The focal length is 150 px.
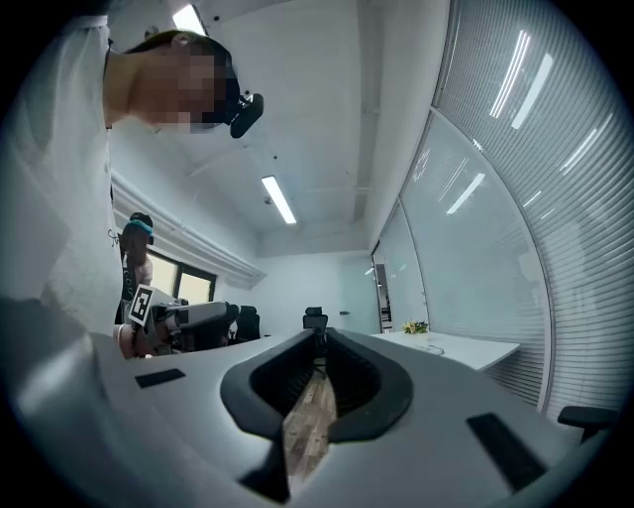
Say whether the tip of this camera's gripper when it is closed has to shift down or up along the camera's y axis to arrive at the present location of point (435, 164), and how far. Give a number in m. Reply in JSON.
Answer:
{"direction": "up", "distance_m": 0.760}

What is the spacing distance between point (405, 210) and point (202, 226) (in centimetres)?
313.7

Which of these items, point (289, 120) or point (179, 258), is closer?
point (289, 120)

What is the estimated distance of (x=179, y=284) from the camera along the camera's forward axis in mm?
2109

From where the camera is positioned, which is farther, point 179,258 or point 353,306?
point 353,306

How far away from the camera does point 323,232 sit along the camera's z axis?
3.92m

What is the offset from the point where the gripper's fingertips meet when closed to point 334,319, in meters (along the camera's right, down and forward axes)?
(0.365, 1.325, 2.975)

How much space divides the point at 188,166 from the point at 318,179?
2297 mm

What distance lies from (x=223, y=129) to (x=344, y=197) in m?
2.56

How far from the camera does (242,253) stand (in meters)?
3.40

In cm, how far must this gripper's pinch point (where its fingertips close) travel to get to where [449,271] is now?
128.6

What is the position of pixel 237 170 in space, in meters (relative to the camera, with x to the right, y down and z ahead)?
(-1.388, -1.481, 2.214)

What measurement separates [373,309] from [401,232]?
1.95 metres

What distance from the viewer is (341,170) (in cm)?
247.0

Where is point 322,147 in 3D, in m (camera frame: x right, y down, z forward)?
(0.075, -1.692, 2.049)

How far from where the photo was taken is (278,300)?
11.276ft

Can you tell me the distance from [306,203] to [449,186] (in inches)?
112.27

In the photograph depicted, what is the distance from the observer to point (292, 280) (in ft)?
11.69

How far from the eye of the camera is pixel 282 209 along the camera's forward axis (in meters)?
2.54

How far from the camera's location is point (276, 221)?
377.3cm

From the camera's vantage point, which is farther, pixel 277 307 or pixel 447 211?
pixel 277 307

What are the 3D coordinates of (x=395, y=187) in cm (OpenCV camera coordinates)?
(97.3, -85.8, 165.8)

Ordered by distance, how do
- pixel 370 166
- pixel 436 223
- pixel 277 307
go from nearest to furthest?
pixel 436 223
pixel 370 166
pixel 277 307

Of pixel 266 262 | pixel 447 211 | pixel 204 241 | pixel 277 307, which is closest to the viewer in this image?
pixel 447 211

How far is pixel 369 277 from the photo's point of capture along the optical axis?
3289 millimetres

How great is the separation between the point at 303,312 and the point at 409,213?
280.1cm

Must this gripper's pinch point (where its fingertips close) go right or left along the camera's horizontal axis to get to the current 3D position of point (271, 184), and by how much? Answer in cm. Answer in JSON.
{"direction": "left", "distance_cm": 64.6}
